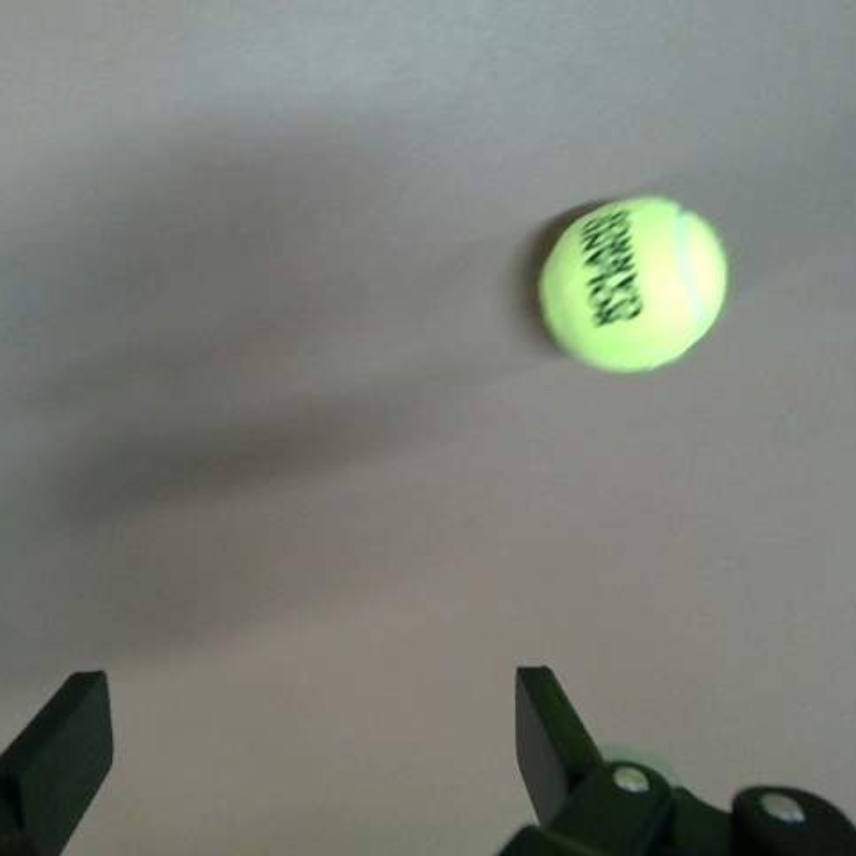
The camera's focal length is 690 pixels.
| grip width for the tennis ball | 68mm |
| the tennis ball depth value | 250mm |
